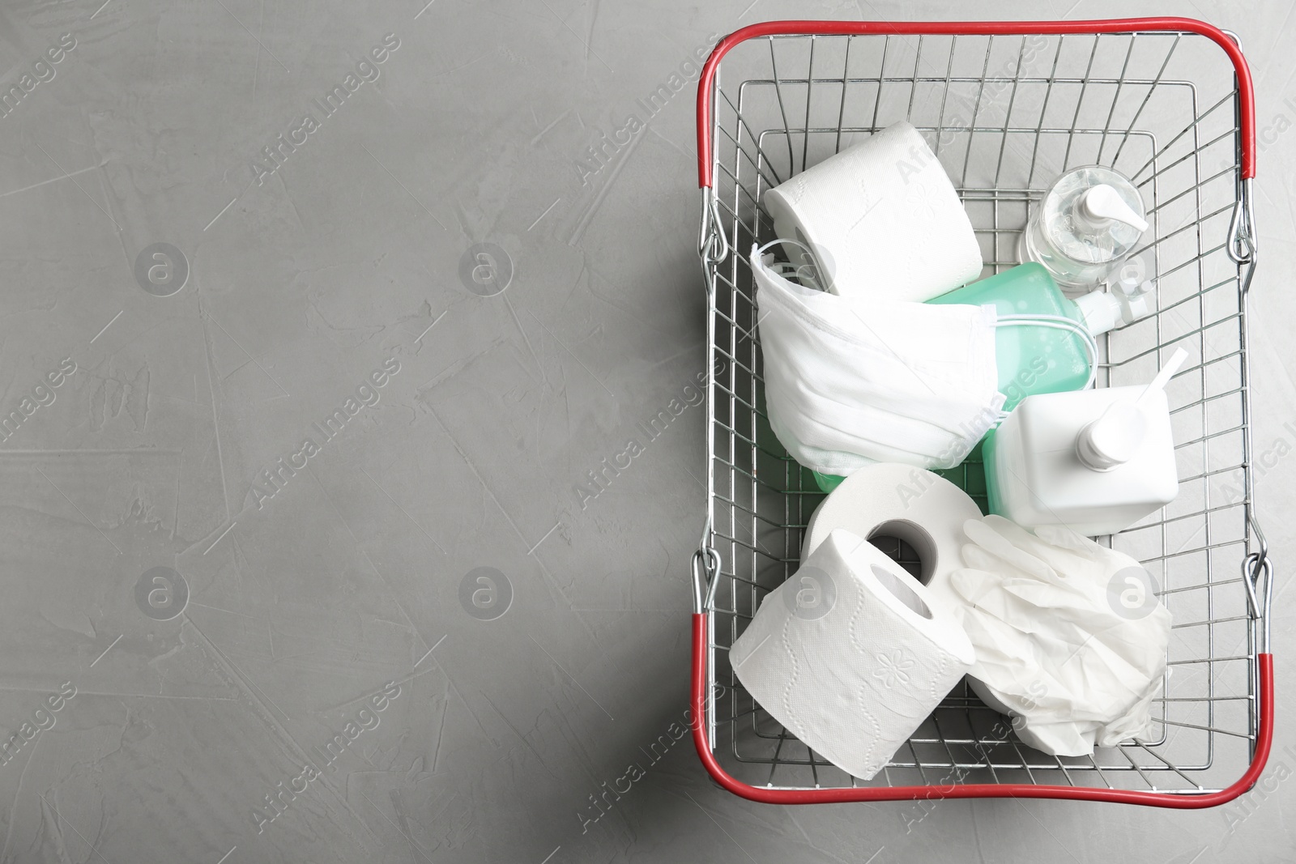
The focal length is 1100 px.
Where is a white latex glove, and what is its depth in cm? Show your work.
Location: (1059, 635)
Endpoints: (984, 518), (1127, 738)
Apparent size = sqrt((1127 - 984)^2 + (738 - 518)^2) = 262 px
Real size ≈ 14.9 cm
Depth = focal length * real size / apparent size = 1100 * 14.9 / 262 = 62.6 cm
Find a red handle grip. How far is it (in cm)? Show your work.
Location: (980, 789)
Endpoints: (700, 754), (1260, 770)
Apparent size = sqrt((1260 - 700)^2 + (770 - 754)^2) = 560 px
Real size ≈ 29.1 cm
Depth = focal length * real size / apparent size = 1100 * 29.1 / 560 = 57.2 cm
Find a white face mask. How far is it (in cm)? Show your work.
Location: (875, 376)
Endpoints: (761, 345), (999, 407)
Apparent size = sqrt((999 - 761)^2 + (407 - 345)^2) = 246 px
Real size ≈ 13.9 cm
Depth = focal length * real size / apparent size = 1100 * 13.9 / 246 = 62.2 cm
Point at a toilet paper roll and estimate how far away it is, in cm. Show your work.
Location: (852, 656)
Endpoints: (797, 570), (904, 741)
Apparent size = sqrt((904 - 797)^2 + (741 - 570)^2) = 202 px
Real size ≈ 10.2 cm
Depth = focal length * real size / apparent size = 1100 * 10.2 / 202 = 55.5 cm
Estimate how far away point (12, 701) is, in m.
0.802
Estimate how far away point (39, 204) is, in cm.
83.8
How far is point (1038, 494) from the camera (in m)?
0.594
